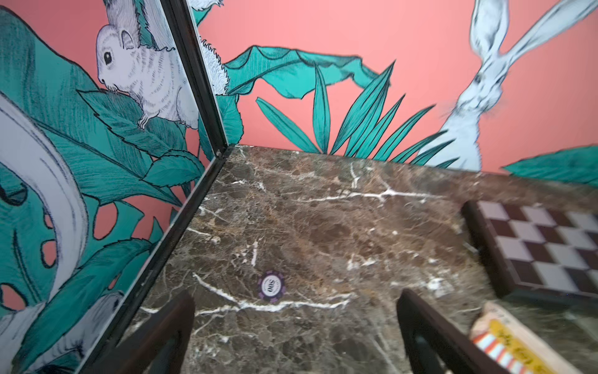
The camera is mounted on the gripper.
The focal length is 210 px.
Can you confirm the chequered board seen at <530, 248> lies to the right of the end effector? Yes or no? yes
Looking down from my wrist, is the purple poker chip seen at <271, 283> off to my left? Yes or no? yes
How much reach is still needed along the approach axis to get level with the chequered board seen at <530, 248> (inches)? The chequered board seen at <530, 248>: 6.3 in.
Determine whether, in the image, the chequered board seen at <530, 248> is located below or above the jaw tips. In the image, the chequered board seen at <530, 248> is above the jaw tips.
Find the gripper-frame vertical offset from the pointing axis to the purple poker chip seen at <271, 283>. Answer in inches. The gripper should go 6.7 in down.
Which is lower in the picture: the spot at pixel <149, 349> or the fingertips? The spot at pixel <149, 349> is lower in the picture.
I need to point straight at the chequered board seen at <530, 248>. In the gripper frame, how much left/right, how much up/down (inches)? It's 13.2 in right and 4.9 in down.
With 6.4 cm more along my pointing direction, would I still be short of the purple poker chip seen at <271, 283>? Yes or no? yes
